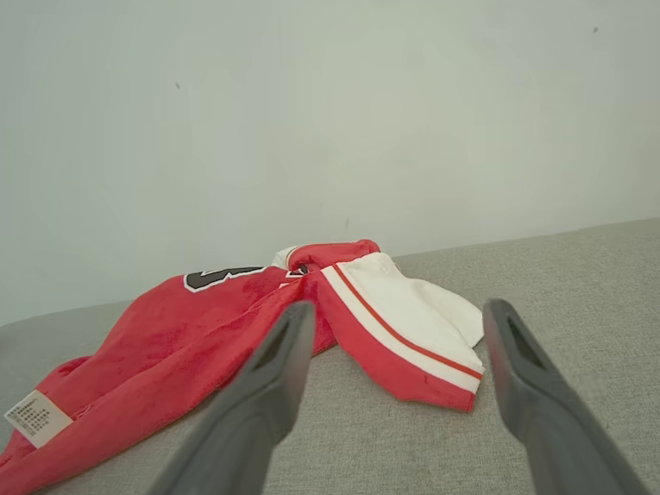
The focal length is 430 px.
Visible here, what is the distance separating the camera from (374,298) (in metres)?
0.31

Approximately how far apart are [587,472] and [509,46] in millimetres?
590

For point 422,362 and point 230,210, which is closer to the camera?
point 422,362

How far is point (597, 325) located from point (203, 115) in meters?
0.59

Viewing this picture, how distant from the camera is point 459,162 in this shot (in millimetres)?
596

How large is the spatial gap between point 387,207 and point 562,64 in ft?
1.01

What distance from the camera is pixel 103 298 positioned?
0.84m

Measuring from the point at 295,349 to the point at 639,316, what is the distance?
285 mm

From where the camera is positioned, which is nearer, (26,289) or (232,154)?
(232,154)

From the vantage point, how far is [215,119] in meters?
0.66

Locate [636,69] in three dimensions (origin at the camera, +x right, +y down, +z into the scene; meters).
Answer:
(0.397, -0.237, 0.495)

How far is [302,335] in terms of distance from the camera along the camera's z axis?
101mm

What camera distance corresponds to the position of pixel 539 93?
537 mm

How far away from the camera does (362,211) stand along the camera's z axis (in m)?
0.66

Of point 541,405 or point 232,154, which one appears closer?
point 541,405

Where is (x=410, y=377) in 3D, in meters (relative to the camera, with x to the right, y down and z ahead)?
(0.049, 0.080, 0.253)

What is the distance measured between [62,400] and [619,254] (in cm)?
46.5

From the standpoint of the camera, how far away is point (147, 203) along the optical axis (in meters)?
0.74

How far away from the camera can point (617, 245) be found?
36.9 centimetres

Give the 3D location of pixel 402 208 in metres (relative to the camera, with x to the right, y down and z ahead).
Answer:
(0.111, -0.060, 0.642)

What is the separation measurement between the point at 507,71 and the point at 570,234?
25.2 cm

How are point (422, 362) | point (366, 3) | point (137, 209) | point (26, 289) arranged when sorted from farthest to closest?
point (26, 289) → point (137, 209) → point (366, 3) → point (422, 362)

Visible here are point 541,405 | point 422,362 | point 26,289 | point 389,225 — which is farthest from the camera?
point 26,289
